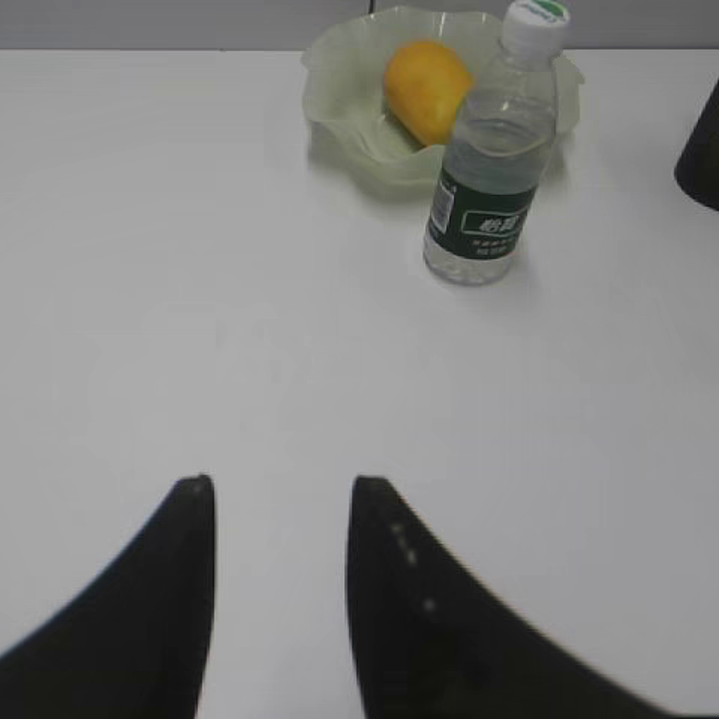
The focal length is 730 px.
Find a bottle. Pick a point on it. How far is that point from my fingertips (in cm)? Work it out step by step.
Where the fingertips would meet: at (280, 551), depth ≈ 12.0 cm
Bottle: at (505, 126), depth ≈ 39.8 cm
Ahead = object depth - fingertip depth = 39.8 - 12.0 = 27.8 cm
Right of the fingertips ≈ 12.7 cm
Down from the fingertips ≈ -14.7 cm
Straight-line distance = sqrt(ahead^2 + right^2 + down^2) = sqrt(27.8^2 + 12.7^2 + (-14.7)^2) = 33.9 cm
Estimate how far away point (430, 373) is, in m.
0.430
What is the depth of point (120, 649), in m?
0.072
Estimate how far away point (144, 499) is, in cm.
37.5
